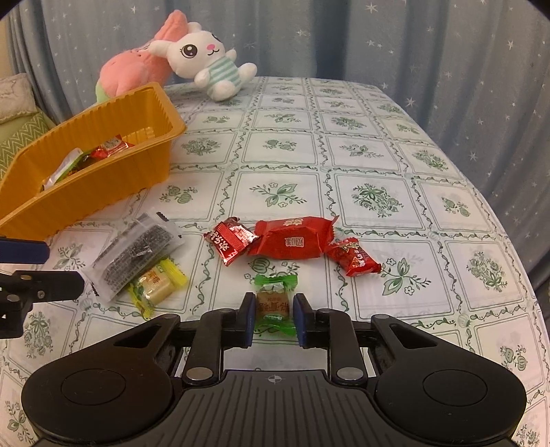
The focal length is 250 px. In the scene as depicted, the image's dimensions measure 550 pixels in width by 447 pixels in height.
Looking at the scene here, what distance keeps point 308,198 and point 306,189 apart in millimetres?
13

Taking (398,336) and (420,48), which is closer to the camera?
(398,336)

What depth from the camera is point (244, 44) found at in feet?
1.86

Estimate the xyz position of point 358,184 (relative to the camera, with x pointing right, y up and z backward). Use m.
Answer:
(0.088, 0.056, -0.255)

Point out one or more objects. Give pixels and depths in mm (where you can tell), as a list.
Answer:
- green zigzag cushion (21, 138)
- green-wrapped brown candy (273, 306): 136 mm

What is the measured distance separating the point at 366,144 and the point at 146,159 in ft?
0.87

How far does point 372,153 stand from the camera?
11.53 inches

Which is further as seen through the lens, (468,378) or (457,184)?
(457,184)

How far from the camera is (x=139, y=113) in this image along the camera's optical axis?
32.1 centimetres

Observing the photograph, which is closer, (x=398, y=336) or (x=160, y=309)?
(x=398, y=336)

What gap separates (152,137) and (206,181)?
0.15m

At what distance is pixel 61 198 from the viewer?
185 millimetres

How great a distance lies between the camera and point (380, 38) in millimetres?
457

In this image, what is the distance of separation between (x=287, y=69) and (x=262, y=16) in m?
0.18

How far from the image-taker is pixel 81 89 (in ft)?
2.57

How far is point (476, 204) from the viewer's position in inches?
9.44

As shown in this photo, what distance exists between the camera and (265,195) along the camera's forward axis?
0.800 feet

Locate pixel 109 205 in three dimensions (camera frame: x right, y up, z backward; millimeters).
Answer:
(-183, 36, -241)
